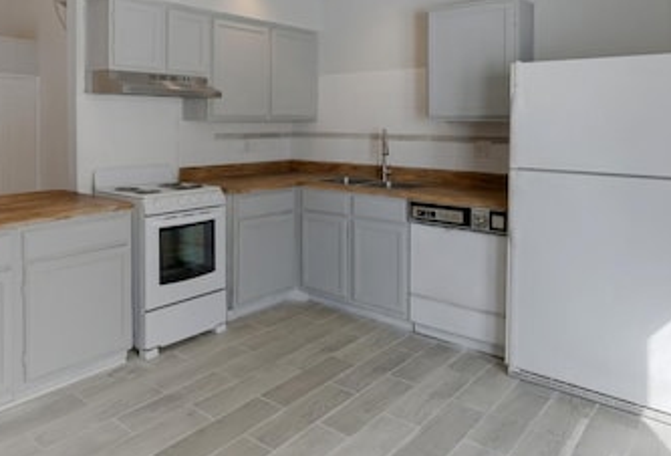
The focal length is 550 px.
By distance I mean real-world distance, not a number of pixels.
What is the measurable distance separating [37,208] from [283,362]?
1.59 meters

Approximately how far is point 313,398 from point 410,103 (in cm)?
236

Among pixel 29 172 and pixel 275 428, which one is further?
pixel 29 172

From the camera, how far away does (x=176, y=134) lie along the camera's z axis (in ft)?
12.9

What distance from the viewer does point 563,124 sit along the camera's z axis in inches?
112

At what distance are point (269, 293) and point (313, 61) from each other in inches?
79.4

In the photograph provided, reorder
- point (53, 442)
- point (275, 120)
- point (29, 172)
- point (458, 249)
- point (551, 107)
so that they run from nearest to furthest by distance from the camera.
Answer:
point (53, 442), point (551, 107), point (458, 249), point (275, 120), point (29, 172)

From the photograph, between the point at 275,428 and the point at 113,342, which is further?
the point at 113,342

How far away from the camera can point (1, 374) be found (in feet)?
8.57

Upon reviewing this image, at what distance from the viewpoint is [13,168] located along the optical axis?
717cm

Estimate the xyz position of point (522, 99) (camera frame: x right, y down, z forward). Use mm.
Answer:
(988, -694, 2953)

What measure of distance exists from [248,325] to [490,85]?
224 centimetres

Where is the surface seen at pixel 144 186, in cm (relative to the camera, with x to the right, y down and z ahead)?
(-129, -29, 361)

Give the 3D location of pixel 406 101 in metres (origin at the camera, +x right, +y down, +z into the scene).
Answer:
(0.54, -1.00, 4.28)

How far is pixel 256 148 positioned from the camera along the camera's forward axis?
15.4 feet

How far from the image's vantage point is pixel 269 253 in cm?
399

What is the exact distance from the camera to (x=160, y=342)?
10.8 feet

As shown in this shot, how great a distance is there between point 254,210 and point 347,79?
150 centimetres

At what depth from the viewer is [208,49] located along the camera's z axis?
373 centimetres

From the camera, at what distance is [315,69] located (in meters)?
4.69

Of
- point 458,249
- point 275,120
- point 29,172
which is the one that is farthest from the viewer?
point 29,172

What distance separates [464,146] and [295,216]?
4.40ft

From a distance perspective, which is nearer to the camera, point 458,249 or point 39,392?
point 39,392
